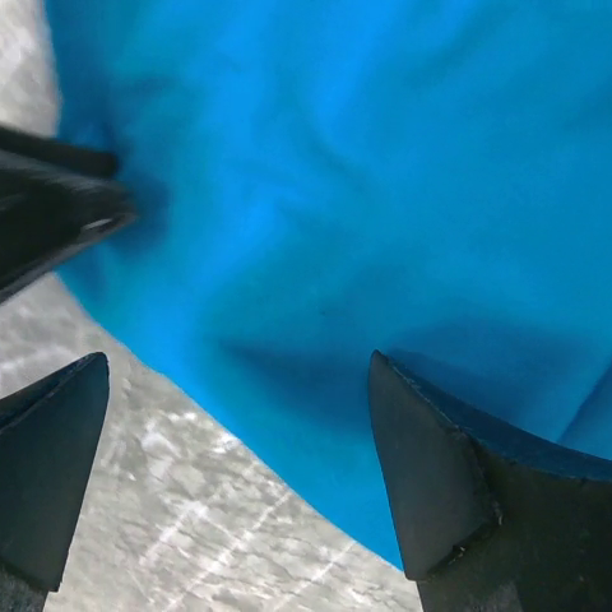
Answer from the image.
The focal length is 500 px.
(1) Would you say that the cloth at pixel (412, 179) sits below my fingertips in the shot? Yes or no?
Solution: No.
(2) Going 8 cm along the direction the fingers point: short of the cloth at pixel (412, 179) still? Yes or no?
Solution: No.
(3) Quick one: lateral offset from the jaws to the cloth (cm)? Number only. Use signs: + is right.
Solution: 5.2
